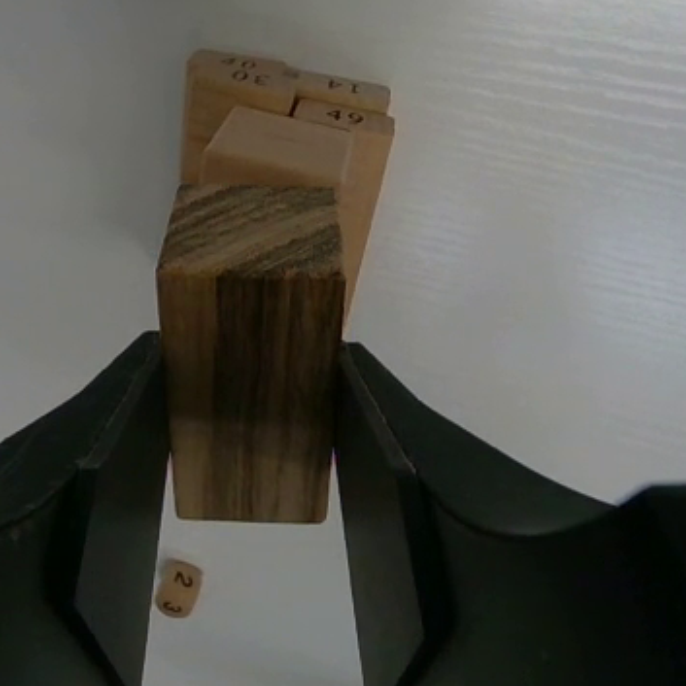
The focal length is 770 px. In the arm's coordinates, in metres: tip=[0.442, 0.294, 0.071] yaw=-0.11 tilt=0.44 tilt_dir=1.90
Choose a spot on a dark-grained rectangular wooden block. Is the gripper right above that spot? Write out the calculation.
Dark-grained rectangular wooden block: pixel (249, 273)
Where the gripper would land: (246, 349)
Gap right in the image ≈ 0.005 m
Gap up in the image ≈ 0.028 m
Image right, in the arm's axes = (cos(yaw), sin(yaw)) = (cos(-0.11), sin(-0.11)) = (0.994, -0.110)
Image up, in the arm's axes = (-sin(yaw), cos(yaw)) = (0.110, 0.994)
Move = gap right × image right + gap up × image up = 0.005 × (0.994, -0.110) + 0.028 × (0.110, 0.994) = (0.008, 0.027) m
Target = tip + move = (0.442, 0.294) + (0.008, 0.027) = (0.450, 0.321) m
Distance to move = √(0.008² + 0.027²) = 0.028 m
Lined up (within 0.02 m)? 0.028 ≥ 0.02, so no
